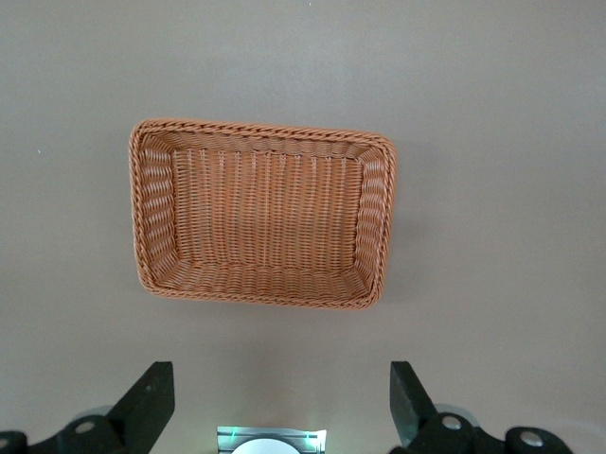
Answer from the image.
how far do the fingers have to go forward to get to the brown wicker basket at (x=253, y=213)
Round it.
39 cm

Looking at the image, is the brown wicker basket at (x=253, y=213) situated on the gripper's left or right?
Left

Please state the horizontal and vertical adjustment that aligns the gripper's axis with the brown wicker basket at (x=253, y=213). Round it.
7 cm to the left, then 5 cm up

